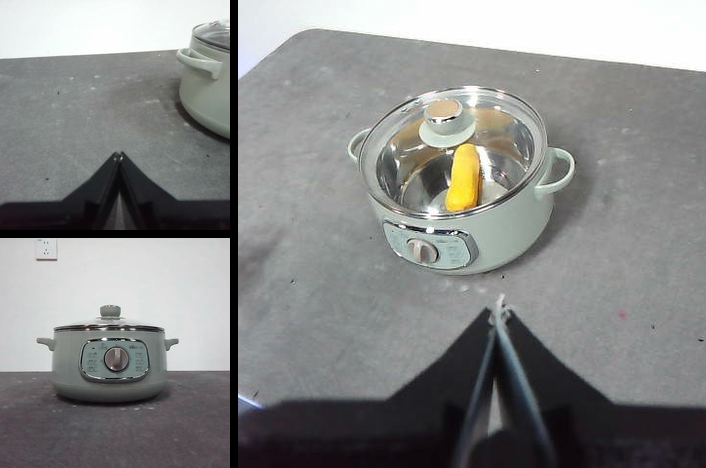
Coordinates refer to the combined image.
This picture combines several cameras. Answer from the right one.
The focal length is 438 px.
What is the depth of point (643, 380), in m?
0.485
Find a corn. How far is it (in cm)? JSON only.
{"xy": [465, 177], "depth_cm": 59.4}
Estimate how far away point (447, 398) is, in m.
0.079
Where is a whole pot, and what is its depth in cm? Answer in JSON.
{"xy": [459, 224], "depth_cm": 49.4}
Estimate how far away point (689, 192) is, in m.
0.632
